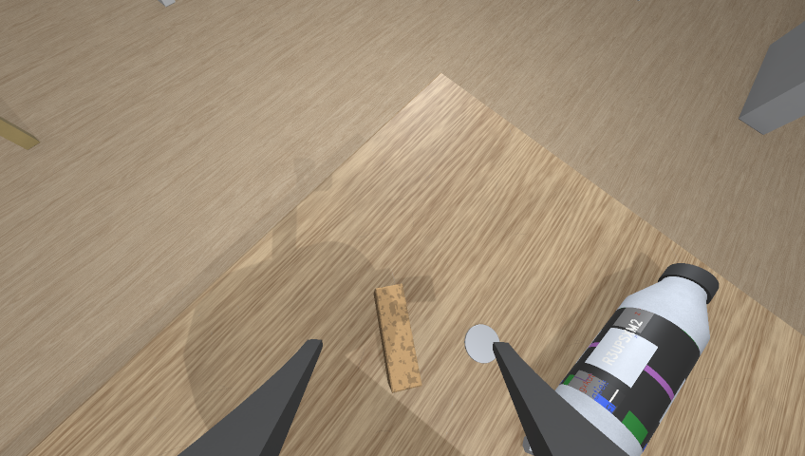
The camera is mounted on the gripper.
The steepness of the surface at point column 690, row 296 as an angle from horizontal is 28°.
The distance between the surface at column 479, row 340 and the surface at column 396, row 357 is 70 mm.
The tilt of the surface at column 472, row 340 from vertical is 90°.
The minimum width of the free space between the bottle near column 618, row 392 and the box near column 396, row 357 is 83 mm.
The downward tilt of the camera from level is 70°.
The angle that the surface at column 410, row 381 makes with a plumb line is 89°.
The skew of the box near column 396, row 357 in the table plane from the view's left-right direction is 79°.
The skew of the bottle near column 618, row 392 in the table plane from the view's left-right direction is 41°.
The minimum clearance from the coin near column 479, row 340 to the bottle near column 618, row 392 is 38 mm.
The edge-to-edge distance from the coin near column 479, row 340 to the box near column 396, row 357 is 40 mm.
